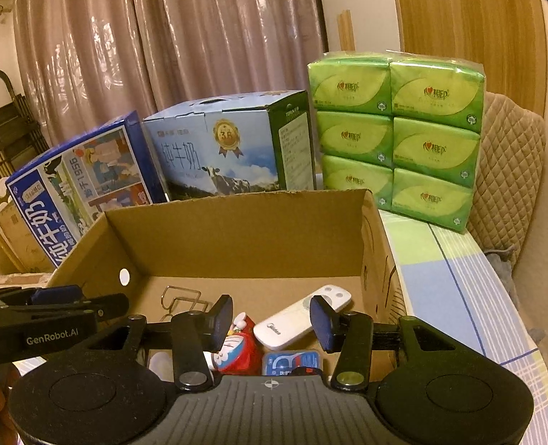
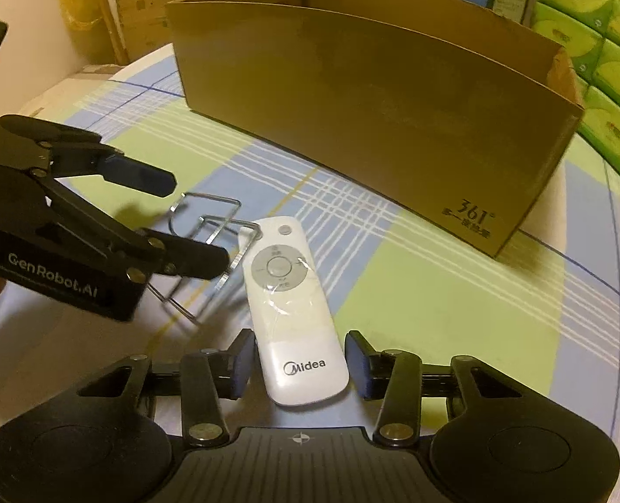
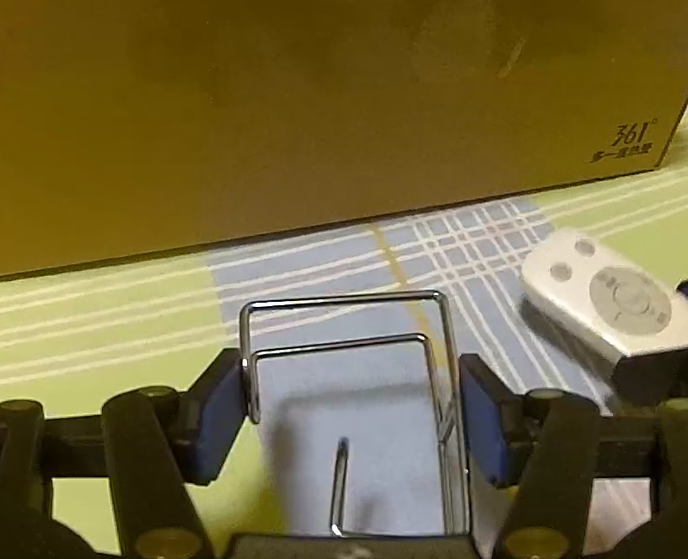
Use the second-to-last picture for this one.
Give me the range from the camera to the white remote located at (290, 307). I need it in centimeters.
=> 14.6
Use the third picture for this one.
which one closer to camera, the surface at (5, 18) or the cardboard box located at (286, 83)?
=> surface at (5, 18)
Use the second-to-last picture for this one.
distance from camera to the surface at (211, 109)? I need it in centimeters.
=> 29.2
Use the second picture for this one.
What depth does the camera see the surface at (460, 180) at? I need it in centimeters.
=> 18.4
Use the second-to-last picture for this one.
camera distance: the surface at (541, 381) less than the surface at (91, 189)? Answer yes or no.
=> Yes.
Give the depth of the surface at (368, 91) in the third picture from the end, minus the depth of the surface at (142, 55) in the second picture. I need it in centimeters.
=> -71.9
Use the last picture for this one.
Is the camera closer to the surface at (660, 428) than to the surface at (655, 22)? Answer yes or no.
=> Yes.
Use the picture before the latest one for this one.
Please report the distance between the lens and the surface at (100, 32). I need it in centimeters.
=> 101.3
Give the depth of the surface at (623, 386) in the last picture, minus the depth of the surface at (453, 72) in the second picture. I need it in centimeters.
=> 5.3
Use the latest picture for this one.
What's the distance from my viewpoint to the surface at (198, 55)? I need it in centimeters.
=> 18.0
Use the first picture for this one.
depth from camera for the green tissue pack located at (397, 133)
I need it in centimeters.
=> 34.1
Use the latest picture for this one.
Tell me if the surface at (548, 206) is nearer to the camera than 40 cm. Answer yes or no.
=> Yes.
